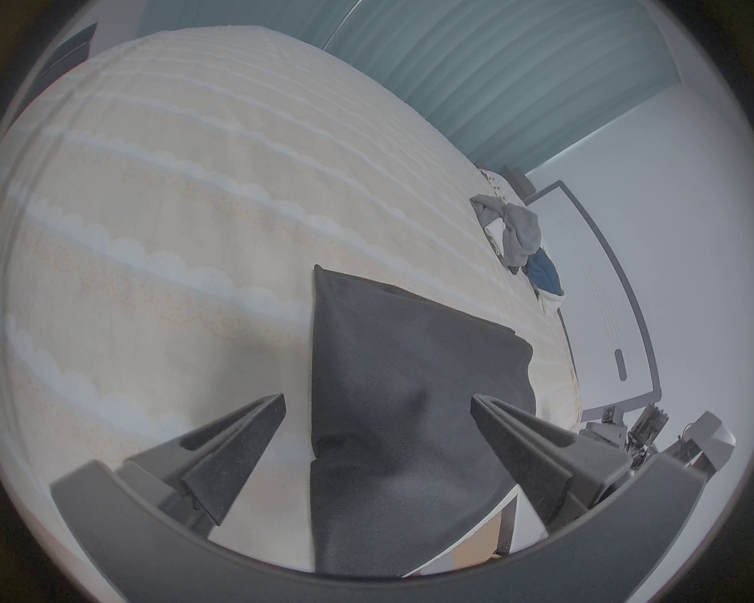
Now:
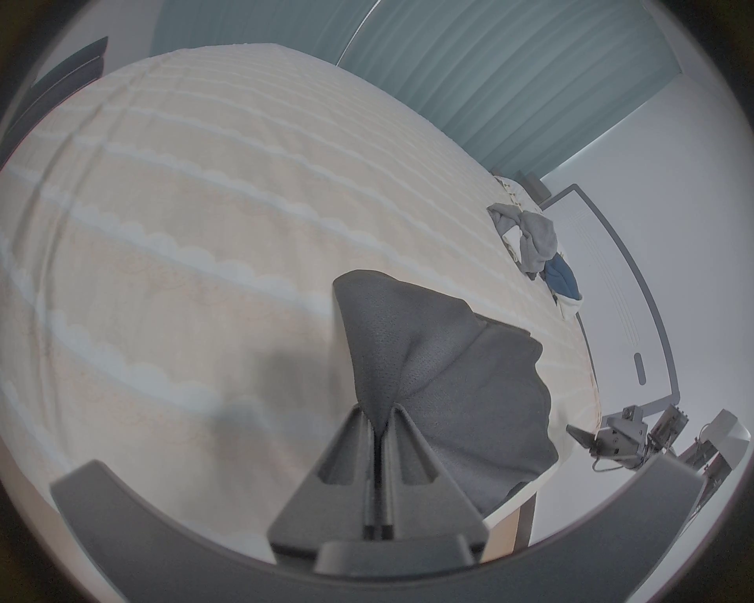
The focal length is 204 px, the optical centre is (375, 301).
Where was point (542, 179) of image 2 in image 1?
[527, 175]
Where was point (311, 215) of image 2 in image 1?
[263, 198]
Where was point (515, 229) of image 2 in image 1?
[498, 221]
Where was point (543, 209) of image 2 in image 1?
[527, 203]
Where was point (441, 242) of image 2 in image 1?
[418, 231]
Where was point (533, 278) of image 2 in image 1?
[515, 272]
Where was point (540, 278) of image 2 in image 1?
[522, 273]
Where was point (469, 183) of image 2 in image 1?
[452, 172]
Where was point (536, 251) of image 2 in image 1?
[519, 245]
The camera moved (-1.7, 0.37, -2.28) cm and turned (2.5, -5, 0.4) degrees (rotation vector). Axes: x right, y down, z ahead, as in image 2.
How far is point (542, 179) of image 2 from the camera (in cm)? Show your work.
Same point in image 1: (527, 175)
Lens distortion: too large to triangulate
Estimated depth ~ 122.5 cm
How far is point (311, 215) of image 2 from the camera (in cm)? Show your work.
Same point in image 1: (263, 198)
Lens distortion: too large to triangulate
Estimated depth ~ 16.4 cm
